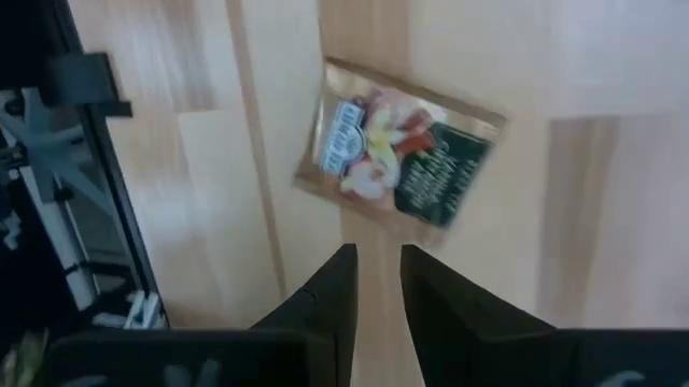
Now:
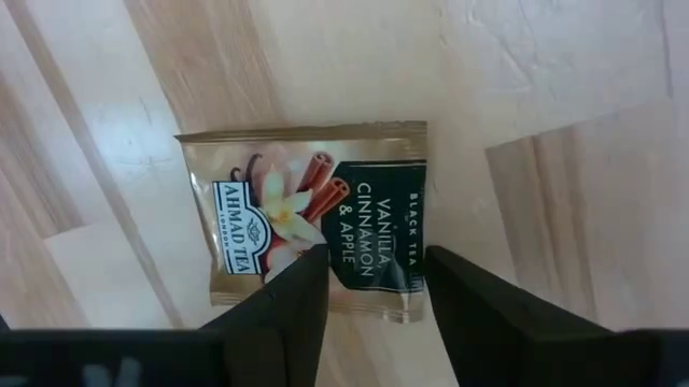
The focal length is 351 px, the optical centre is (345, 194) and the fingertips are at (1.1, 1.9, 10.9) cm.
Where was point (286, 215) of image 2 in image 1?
[381, 143]
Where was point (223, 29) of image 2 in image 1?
out of view
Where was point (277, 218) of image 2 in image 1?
[373, 142]
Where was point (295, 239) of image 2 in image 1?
[379, 161]
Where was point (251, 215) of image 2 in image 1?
[355, 133]
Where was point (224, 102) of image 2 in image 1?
[365, 41]
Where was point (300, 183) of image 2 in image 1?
[401, 124]
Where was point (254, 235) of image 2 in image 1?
[351, 148]
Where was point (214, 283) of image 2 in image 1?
[300, 169]
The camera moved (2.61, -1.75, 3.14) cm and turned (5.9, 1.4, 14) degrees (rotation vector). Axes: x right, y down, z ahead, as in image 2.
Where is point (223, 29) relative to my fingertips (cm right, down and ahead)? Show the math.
Match in image 1: out of view, so can't triangulate
Depth by eye ≈ 9.2 cm
Right of the camera = (x − centre x) × depth ÷ focal length = (223 − 345) × 9.2 ÷ 351 = -3.2 cm
Down from the camera = (y − centre y) × depth ÷ focal length = (29 − 194) × 9.2 ÷ 351 = -4.3 cm
From the fingertips = (right, down, depth) − fingertips = (-3.2, -4.3, 9.2) − (1.1, 1.9, 10.9) = (-4.3, -6.2, -1.7) cm
Between the fingers? no
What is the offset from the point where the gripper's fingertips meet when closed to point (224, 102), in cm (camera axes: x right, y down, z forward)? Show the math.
Match in image 1: (365, 41)
Lens distortion: small
With the camera's turn undone = (365, 41) rotated by (-5.9, -1.4, -14) degrees = (324, 83)
Disparity in x = 324 − 224 = 100 px
Pixels from centre = 324 − 345 = -21 px
Depth = (focal length × move right − pixels from centre × move ahead) ÷ disparity = (351 × 2.61 − (-21) × 3.14) ÷ 100 = (916.11 − (-65.94)) ÷ 100 = 982.05 ÷ 100 = 9.8 cm
Right of the camera = (x − centre x) × depth ÷ focal length = (224 − 345) × 9.8 ÷ 351 = -3.4 cm
Down from the camera = (y − centre y) × depth ÷ focal length = (102 − 194) × 9.8 ÷ 351 = -2.6 cm
From the fingertips = (right, down, depth) − fingertips = (-3.4, -2.6, 9.8) − (1.1, 1.9, 10.9) = (-4.5, -4.5, -1.1) cm
Between the fingers? no
